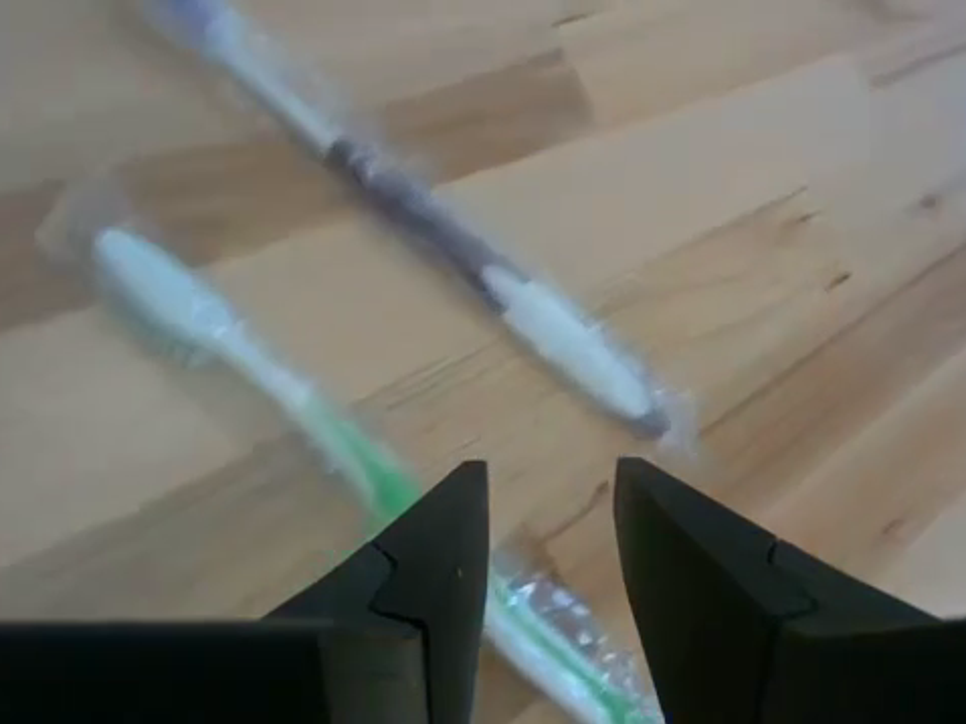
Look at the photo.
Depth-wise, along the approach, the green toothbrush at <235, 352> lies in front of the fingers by 0.046 meters.
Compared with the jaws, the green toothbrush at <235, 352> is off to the left.
